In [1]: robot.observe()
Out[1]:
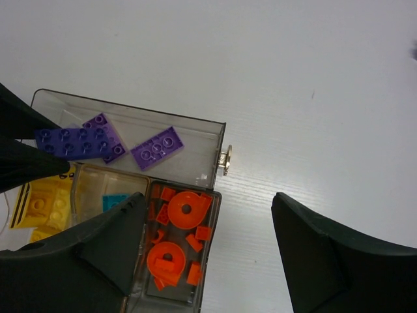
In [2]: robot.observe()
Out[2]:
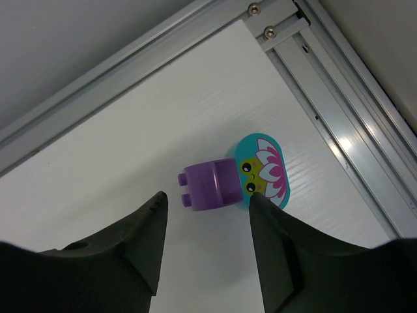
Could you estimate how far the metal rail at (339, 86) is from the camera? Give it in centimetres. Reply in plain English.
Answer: The camera is separated from the metal rail at (339, 86) by 23.6 centimetres.
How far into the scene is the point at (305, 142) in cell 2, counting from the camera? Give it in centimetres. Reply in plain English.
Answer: The range from the camera to the point at (305, 142) in cell 2 is 22.6 centimetres.
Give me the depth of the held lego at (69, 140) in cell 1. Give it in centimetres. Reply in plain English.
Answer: From the lens, the held lego at (69, 140) in cell 1 is about 23.8 centimetres away.
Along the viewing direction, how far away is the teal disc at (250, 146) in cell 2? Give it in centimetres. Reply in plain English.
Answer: The distance from the camera to the teal disc at (250, 146) in cell 2 is 19.7 centimetres.
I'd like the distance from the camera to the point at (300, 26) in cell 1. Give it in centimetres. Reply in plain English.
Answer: The point at (300, 26) in cell 1 appears at a camera distance of 37.7 centimetres.
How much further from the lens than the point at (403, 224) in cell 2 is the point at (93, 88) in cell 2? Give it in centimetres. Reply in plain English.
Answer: The additional distance from the camera to the point at (93, 88) in cell 2, beyond the point at (403, 224) in cell 2, is 3.7 centimetres.
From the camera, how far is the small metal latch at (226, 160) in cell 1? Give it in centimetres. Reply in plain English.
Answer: The distance from the camera to the small metal latch at (226, 160) in cell 1 is 31.5 centimetres.
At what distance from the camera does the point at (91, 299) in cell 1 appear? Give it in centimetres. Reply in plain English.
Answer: The camera sees the point at (91, 299) in cell 1 at a depth of 8.1 centimetres.
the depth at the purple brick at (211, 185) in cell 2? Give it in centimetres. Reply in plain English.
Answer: The image puts the purple brick at (211, 185) in cell 2 at a depth of 17.4 centimetres.
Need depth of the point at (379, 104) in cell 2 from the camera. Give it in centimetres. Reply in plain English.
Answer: The scene depth at the point at (379, 104) in cell 2 is 24.0 centimetres.
